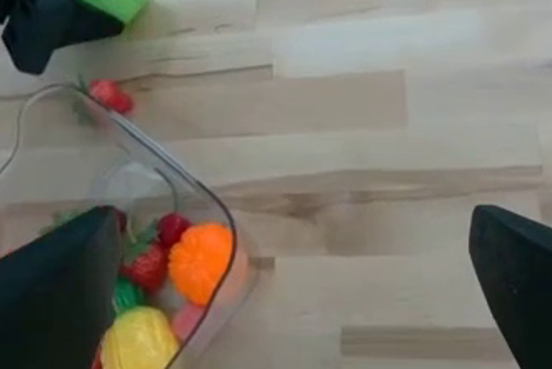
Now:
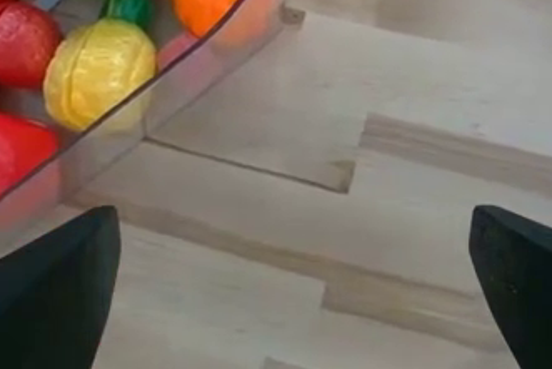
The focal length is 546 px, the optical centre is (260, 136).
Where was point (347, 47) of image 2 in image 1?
[312, 277]
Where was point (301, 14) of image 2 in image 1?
[271, 259]
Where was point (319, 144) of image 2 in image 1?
[311, 361]
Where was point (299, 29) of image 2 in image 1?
[273, 271]
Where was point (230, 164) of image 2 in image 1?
out of view
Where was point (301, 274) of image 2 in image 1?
out of view
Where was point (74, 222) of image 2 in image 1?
on the gripper
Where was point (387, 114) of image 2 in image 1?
[356, 323]
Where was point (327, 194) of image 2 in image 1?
out of view
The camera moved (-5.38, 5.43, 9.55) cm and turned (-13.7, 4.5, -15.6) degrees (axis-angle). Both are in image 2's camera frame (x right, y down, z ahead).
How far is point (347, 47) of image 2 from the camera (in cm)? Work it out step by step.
In image 1: (312, 277)
Lens distortion: small
With the camera's turn undone = (312, 277) rotated by (13.7, -4.5, 15.6) degrees = (247, 147)
Parallax in x = 247 - 347 = -100 px
Pixels from centre = 247 - 260 = -13 px
Depth = (focal length × move right - pixels from centre × move ahead) / parallax = (546 × (-5.38) - (-13) × 9.55) / (-100) = (-2937.48 - (-124.15)) / (-100) = -2813.33 / (-100) = 28.1 cm
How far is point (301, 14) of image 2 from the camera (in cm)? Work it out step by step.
In image 1: (271, 259)
Lens distortion: small
With the camera's turn undone = (271, 259) rotated by (13.7, -4.5, 15.6) degrees = (213, 121)
Parallax in y = 121 - 14 = 107 px
Pixels from centre = 121 - 136 = -15 px
Depth = (focal length × move down - pixels from centre × move ahead) / parallax = (546 × 5.43 - (-15) × 9.55) / 107 = (2964.78 - (-143.25)) / 107 = 3108.03 / 107 = 29.0 cm
